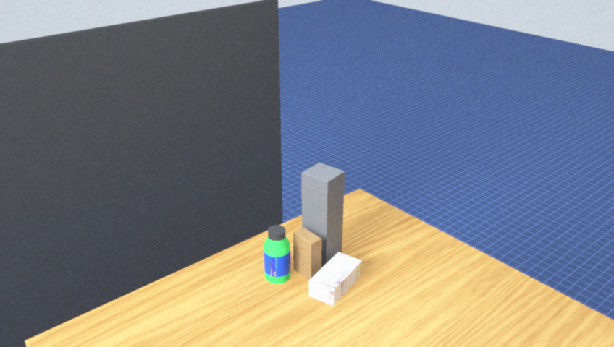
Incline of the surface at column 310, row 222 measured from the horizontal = 90 degrees
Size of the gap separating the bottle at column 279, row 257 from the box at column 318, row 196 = 3.8 cm
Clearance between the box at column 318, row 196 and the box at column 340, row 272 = 0.9 cm
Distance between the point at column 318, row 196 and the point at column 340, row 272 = 13.4 cm
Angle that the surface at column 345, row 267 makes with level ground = 0 degrees
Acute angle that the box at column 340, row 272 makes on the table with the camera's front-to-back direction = 33 degrees
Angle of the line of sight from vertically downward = 62 degrees
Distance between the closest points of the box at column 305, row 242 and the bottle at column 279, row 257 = 0.9 cm
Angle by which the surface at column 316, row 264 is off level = 90 degrees
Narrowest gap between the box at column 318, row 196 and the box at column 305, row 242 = 0.7 cm
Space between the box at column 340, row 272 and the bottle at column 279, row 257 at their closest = 5.3 cm
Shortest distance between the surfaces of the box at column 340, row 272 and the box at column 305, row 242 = 1.1 cm
